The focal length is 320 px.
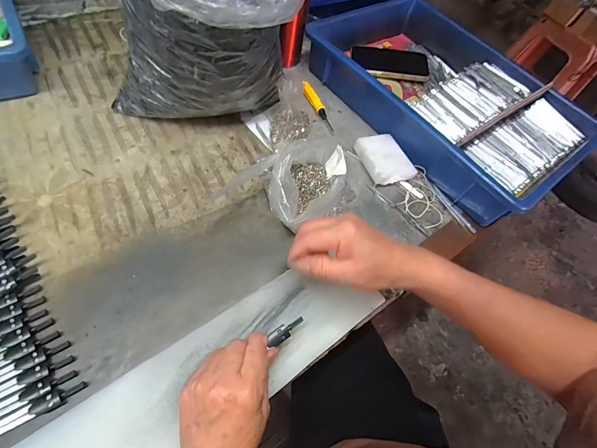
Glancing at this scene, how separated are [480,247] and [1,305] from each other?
4.364ft

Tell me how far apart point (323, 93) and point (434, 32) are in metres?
0.269

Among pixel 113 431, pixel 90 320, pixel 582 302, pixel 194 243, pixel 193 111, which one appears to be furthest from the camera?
pixel 582 302

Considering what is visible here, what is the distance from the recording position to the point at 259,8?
12.33 inches

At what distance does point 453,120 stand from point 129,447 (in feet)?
1.838

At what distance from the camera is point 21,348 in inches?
11.38

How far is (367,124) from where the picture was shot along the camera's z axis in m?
0.526

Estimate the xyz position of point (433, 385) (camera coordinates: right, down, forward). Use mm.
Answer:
(397, 474, 942)

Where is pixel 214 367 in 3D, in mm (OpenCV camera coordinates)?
(-70, 119, 267)

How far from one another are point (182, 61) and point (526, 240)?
136.3 cm

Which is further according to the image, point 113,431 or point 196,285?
point 196,285

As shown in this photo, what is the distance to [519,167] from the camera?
449mm

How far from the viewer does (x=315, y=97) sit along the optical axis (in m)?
0.525

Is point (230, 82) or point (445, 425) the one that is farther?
point (445, 425)

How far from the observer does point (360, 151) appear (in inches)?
18.66

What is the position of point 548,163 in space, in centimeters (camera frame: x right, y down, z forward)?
(36.4, -8.8, 46.7)

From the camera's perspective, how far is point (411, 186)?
46.9 cm

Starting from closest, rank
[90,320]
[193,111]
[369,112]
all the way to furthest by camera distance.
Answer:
[90,320], [193,111], [369,112]

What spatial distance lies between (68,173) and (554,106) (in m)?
0.724

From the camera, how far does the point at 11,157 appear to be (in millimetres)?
389

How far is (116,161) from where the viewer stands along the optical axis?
41.3 cm

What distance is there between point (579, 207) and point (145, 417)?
1.742 metres

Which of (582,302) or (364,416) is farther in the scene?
(582,302)
